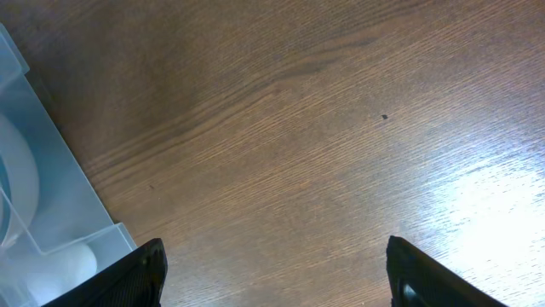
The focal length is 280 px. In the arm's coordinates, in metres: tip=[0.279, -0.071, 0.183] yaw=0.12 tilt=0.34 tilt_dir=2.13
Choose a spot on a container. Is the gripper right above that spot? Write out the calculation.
Container: at (63, 241)
Going straight down, the gripper lands at: (299, 164)
Offset right in the image ≈ -0.292 m
Offset up in the image ≈ -0.106 m
Image right, in the arm's axes = (cos(yaw), sin(yaw)) = (cos(0.12), sin(0.12)) = (0.993, 0.120)
Image up, in the arm's axes = (-sin(yaw), cos(yaw)) = (-0.120, 0.993)
Move = offset right × image right + offset up × image up = -0.292 × (0.993, 0.120) + (-0.106) × (-0.120, 0.993) = (-0.277, -0.140) m
New position = tip + move = (0.279, -0.071) + (-0.277, -0.140) = (0.002, -0.211) m
Distance to move = √((-0.277)² + (-0.140)²) = 0.310 m
Lined up (within 0.02 m)? 0.310 ≥ 0.02, so no
